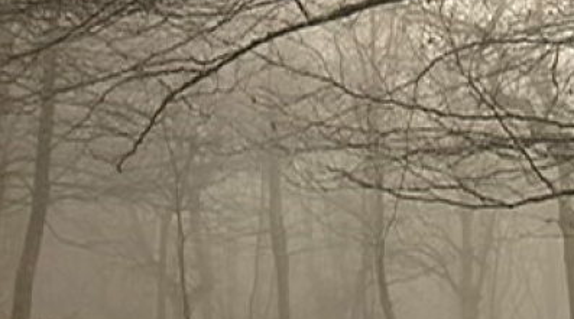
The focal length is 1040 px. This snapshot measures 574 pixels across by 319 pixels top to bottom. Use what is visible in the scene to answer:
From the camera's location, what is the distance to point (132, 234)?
35878 millimetres

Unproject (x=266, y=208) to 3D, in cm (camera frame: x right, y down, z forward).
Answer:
(-60, 145, 3124)

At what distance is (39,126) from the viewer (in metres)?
19.3

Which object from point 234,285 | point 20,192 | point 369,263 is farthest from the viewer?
point 234,285

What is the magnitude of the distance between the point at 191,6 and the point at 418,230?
30.2 m

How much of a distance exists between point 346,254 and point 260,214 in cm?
1150

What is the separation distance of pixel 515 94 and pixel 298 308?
3039cm

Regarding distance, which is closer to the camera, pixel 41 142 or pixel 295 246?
pixel 41 142

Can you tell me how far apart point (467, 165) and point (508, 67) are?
15.3m

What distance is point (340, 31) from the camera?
64.8ft

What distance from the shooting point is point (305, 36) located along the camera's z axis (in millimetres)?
23871

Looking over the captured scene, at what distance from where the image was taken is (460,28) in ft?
48.6

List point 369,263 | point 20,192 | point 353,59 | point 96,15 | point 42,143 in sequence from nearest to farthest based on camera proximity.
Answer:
1. point 96,15
2. point 42,143
3. point 353,59
4. point 369,263
5. point 20,192

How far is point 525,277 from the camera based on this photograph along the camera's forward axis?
4166 cm

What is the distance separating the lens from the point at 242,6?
18.7ft

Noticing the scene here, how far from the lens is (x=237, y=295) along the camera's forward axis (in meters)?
45.1

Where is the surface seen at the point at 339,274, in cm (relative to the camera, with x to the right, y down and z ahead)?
(199, 441, 4015)

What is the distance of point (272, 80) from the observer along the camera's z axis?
25.1 m

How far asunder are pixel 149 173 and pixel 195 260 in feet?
34.2

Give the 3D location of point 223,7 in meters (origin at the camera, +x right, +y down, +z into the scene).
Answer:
(-0.37, -0.88, 6.02)

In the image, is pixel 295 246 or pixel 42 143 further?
pixel 295 246

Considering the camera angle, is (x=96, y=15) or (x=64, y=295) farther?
(x=64, y=295)

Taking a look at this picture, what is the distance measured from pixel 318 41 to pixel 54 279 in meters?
20.7
